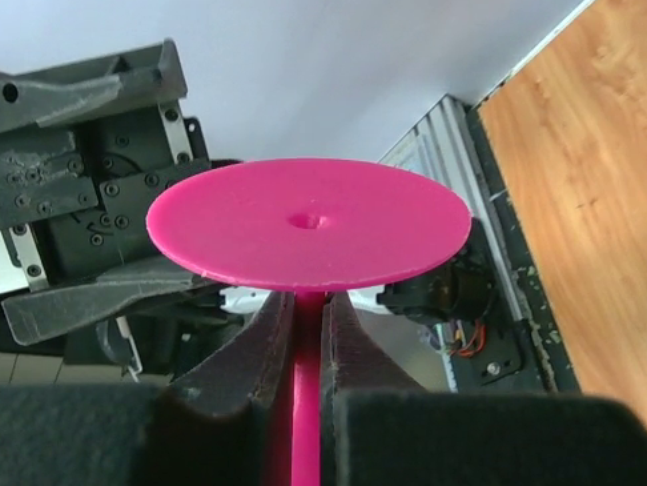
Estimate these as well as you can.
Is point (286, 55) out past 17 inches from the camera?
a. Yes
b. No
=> a
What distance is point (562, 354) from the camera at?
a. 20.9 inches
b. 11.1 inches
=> a
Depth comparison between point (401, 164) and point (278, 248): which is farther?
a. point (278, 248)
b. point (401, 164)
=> b
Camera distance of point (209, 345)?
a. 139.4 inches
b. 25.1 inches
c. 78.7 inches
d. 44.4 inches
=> a
